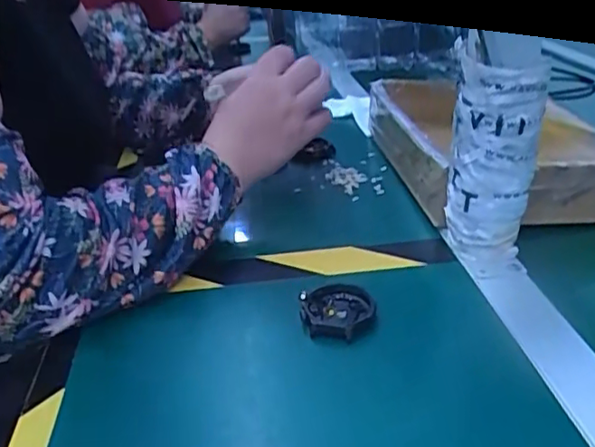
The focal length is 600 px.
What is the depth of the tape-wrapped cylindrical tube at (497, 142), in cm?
43.8
